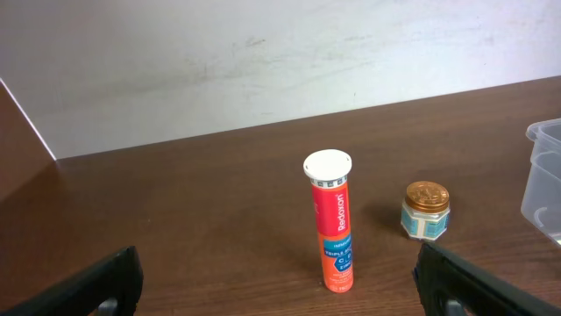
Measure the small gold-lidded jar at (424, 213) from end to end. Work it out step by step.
Physical span ≈ 5.8 cm
Edge pixels: (422, 238), (428, 182)
Span in pixels = √((428 − 422)² + (238 − 182)²) = 56 px
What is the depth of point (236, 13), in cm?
53.1
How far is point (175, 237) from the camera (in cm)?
36.8
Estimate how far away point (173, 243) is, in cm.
35.9
